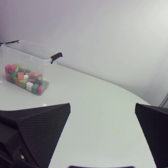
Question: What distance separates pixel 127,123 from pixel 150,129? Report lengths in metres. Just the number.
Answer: 0.43

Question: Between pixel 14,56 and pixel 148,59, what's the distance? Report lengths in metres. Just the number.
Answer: 0.85

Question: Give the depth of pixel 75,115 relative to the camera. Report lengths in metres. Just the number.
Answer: 0.42

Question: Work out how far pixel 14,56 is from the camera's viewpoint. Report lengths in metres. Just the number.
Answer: 0.36

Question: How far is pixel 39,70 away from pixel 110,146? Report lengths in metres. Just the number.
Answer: 0.37

